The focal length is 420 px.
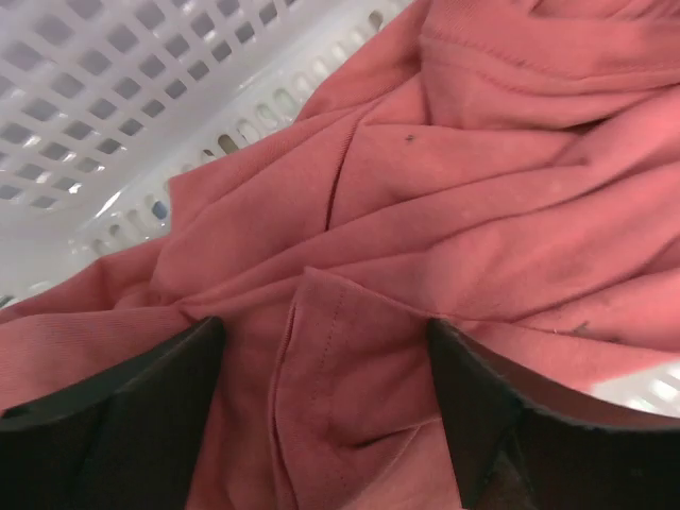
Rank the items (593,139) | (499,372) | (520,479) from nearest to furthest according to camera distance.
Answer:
1. (520,479)
2. (499,372)
3. (593,139)

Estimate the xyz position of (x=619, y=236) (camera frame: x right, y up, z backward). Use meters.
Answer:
(0.091, 0.007, -0.136)

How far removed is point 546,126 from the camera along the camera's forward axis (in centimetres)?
14.0

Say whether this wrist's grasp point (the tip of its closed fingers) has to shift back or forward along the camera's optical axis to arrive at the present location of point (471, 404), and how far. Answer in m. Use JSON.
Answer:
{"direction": "back", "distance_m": 0.049}

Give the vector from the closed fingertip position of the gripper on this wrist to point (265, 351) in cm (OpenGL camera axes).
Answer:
(-2.0, -0.7, 0.6)

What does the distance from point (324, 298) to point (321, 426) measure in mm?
43

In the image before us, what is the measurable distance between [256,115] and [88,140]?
6.0 cm

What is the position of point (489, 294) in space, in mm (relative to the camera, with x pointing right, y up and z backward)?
(47, -12, -136)

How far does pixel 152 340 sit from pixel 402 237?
8.7cm

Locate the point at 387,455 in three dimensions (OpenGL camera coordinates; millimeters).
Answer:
(13, -63, -132)

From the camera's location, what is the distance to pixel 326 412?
0.137 metres

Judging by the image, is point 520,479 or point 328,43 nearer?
point 520,479

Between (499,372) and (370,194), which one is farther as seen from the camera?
(370,194)

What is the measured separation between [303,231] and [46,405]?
87mm

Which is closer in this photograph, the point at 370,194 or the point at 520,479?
the point at 520,479

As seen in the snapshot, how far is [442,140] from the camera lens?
0.452 feet

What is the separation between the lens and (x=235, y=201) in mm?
141

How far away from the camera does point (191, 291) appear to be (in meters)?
0.143

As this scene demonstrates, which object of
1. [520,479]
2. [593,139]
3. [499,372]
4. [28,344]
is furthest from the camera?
[593,139]

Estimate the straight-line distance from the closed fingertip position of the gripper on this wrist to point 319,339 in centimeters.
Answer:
1.2

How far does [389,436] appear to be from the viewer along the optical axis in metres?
0.136

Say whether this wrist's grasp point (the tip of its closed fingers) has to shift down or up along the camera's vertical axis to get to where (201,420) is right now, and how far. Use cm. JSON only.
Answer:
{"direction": "down", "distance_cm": 2.4}

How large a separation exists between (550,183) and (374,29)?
9.0 centimetres

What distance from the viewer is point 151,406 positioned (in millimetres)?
92

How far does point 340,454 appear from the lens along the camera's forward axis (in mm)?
134

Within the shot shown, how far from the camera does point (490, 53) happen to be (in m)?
0.132

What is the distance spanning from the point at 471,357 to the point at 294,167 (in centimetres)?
8.2
